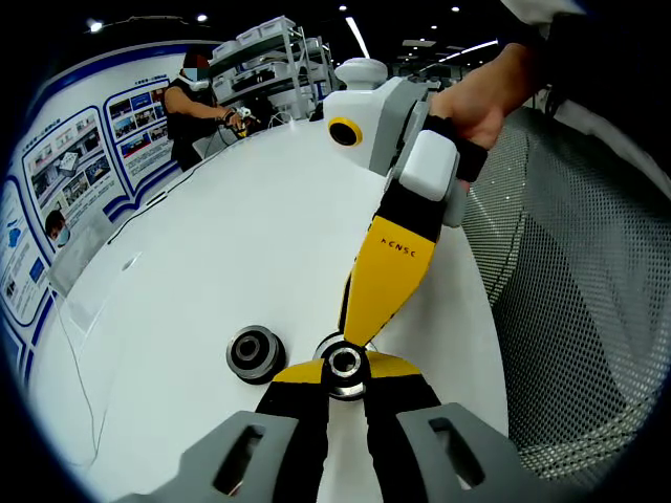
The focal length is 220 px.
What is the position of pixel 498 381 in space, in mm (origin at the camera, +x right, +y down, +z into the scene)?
(105, 84, 104)

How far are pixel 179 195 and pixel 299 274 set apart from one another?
0.67 meters

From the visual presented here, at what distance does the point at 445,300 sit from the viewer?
0.16m

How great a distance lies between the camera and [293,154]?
57.4cm

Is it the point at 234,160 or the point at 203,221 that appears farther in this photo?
the point at 234,160

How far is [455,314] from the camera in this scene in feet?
0.50

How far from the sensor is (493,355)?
11.9 cm

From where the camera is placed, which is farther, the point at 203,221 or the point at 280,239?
the point at 203,221

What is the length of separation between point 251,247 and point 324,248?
0.325ft

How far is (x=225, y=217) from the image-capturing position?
34.7cm

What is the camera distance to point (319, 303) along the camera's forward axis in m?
0.18

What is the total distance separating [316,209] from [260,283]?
0.14m

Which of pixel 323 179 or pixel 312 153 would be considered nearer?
pixel 323 179

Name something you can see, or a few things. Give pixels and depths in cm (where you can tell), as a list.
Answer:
- person [194, 99]
- worktop [262, 241]: 26.7 cm
- metal wheel [344, 363]: 12.5 cm

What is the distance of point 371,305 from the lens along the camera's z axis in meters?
0.10

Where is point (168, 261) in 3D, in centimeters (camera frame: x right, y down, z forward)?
(-28.5, 0.7, 28.1)

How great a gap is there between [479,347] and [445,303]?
4.7 cm

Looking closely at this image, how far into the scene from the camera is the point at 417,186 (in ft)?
0.29
